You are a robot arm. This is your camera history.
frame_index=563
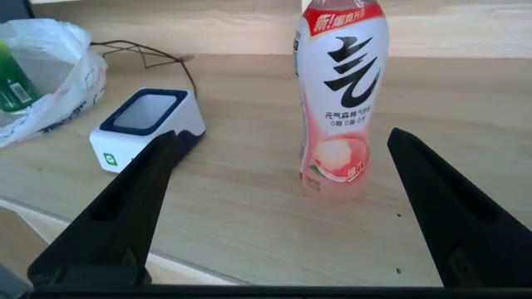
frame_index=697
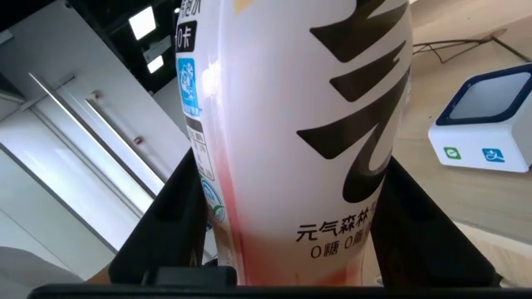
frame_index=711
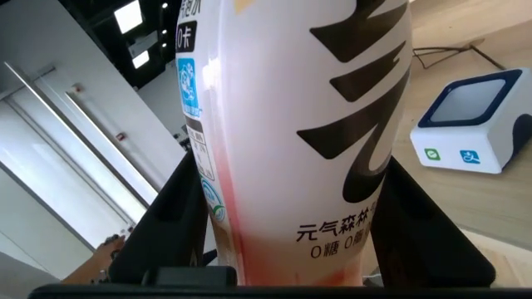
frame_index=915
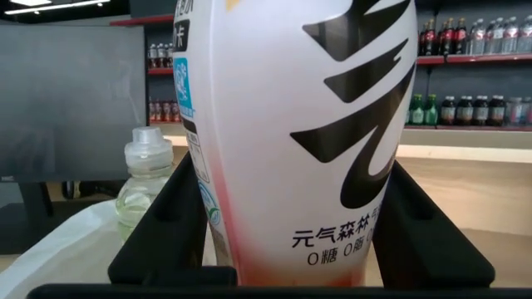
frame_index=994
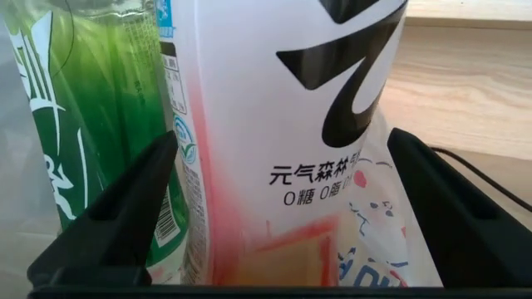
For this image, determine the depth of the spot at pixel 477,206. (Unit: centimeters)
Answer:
~8 cm
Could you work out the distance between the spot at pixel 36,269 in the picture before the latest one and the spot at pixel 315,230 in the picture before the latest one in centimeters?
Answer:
~24 cm
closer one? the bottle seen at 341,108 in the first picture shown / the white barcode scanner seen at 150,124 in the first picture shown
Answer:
The bottle
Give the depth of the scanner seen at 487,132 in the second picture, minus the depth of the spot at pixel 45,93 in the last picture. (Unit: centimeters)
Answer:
17 cm
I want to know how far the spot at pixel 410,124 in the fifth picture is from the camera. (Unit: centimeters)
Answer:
~39 cm
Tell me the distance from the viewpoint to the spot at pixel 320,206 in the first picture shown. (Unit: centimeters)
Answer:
~25 cm
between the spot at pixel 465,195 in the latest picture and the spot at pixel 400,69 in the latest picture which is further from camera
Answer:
The spot at pixel 400,69 in the latest picture
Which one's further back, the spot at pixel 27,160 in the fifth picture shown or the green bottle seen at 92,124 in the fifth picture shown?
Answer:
The spot at pixel 27,160 in the fifth picture shown
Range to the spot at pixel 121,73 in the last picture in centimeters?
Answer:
~10 cm
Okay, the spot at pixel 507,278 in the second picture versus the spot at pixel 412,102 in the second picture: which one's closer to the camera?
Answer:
The spot at pixel 507,278 in the second picture
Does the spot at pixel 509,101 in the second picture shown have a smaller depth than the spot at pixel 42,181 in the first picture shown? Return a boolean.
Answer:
True
